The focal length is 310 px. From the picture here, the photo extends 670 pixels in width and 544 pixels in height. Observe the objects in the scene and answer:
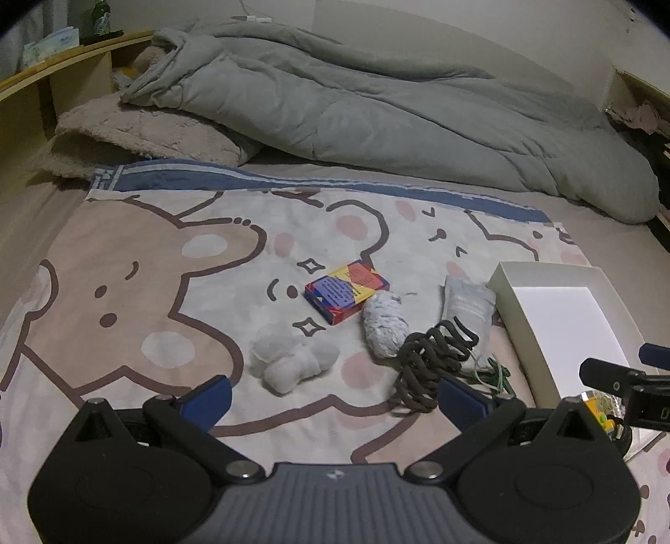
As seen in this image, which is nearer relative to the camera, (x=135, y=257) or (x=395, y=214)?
(x=135, y=257)

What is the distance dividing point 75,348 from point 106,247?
17.6 cm

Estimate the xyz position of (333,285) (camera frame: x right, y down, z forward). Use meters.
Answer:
(-0.001, -0.024, 0.385)

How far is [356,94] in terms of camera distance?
62.6 cm

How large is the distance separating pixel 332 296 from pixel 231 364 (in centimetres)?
14.2

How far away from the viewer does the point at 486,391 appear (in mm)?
317

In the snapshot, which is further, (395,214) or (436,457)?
(395,214)

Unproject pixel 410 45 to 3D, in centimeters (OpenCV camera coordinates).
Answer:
(27.4, -92.9, 80.5)

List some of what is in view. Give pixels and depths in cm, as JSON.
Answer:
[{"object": "beige pillow", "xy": [138, 138], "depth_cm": 43.0}, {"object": "grey pouch", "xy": [468, 302], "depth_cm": 37.4}, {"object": "white cloth knot", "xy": [291, 360], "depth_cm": 28.5}, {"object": "colourful box", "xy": [346, 291], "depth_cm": 37.8}, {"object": "white tray", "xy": [517, 312], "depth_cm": 35.5}, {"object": "grey duvet", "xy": [377, 113], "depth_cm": 60.6}]

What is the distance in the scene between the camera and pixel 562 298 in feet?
1.428

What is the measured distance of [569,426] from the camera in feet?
0.224

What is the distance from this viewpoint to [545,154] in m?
0.649

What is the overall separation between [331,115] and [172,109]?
32.9 cm

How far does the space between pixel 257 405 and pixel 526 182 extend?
0.847 metres

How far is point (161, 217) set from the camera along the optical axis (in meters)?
0.426

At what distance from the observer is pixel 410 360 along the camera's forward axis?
289 millimetres

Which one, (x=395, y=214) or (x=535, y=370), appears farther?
(x=395, y=214)

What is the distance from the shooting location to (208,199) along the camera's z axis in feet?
1.524
